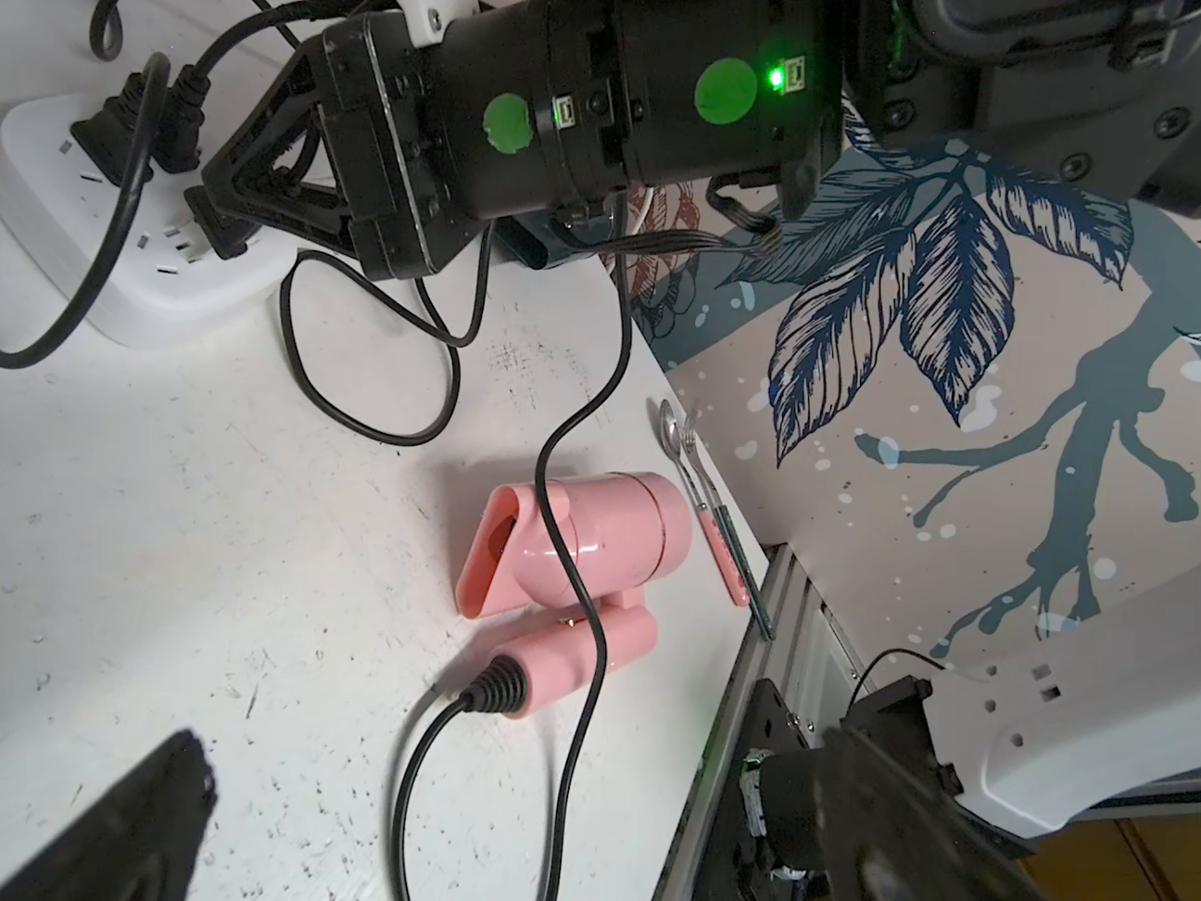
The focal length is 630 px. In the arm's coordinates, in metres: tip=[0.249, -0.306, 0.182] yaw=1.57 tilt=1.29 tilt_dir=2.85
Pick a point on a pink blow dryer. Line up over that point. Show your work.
Pink blow dryer: at (620, 515)
Spot straight below the gripper: (120, 864)
Offset right in the picture: about 0.182 m
Offset up in the picture: about 0.157 m
Picture right, in the arm's axes = (cos(yaw), sin(yaw)) = (cos(1.57), sin(1.57)) = (0.001, 1.000)
Picture up, in the arm's axes = (-sin(yaw), cos(yaw)) = (-1.000, 0.001)
Move = offset right * picture right + offset up * picture up = 0.182 * (0.001, 1.000) + 0.157 * (-1.000, 0.001) = (-0.157, 0.182) m
Goal = tip + move = (0.249, -0.306) + (-0.157, 0.182) = (0.092, -0.124) m
Distance to move = sqrt((-0.157)^2 + 0.182^2) = 0.240 m
Lined up before moving (within 0.02 m)? 0.240 >= 0.02, so no
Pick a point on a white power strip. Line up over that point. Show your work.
White power strip: at (175, 287)
Spot straight below the gripper: (120, 864)
Offset right in the picture: about -0.056 m (as if seen from straight overhead; perspective puts the point's pixel right of the landing spot)
Offset up in the picture: about 0.170 m
Picture right, in the arm's axes = (cos(yaw), sin(yaw)) = (cos(1.57), sin(1.57)) = (0.001, 1.000)
Picture up, in the arm's axes = (-sin(yaw), cos(yaw)) = (-1.000, 0.001)
Move = offset right * picture right + offset up * picture up = -0.056 * (0.001, 1.000) + 0.170 * (-1.000, 0.001) = (-0.170, -0.056) m
Goal = tip + move = (0.249, -0.306) + (-0.170, -0.056) = (0.079, -0.362) m
Distance to move = sqrt((-0.170)^2 + (-0.056)^2) = 0.179 m
Lined up before moving (within 0.02 m)? 0.179 >= 0.02, so no
